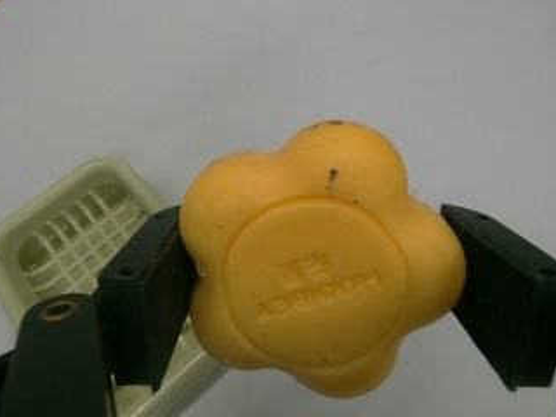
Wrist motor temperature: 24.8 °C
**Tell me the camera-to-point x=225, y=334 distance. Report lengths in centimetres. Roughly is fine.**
7 cm.

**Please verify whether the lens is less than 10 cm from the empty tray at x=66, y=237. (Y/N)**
N.

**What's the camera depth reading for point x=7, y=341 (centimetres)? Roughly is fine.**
20 cm.

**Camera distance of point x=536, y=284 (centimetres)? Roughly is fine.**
7 cm.

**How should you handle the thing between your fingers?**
Grip it firmly but gently so it doesn't slip.

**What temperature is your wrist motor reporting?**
24.8 °C

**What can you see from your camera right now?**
I can see a yellow-orange flower-shaped bar held in dark gripper fingers, and a pale green slotted dish.

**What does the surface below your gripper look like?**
It is a plain, smooth, pale grey surface.

